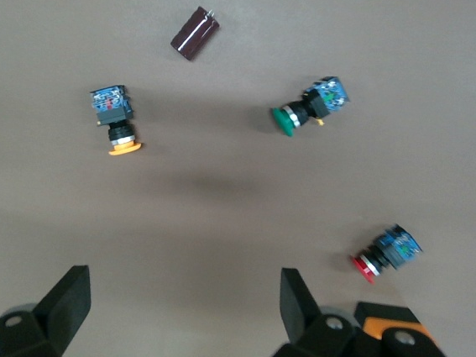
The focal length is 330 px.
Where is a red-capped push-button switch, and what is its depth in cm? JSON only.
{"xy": [385, 253], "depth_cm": 40.7}
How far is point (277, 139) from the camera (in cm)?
39.8
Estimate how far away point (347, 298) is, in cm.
45.7
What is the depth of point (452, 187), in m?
0.405
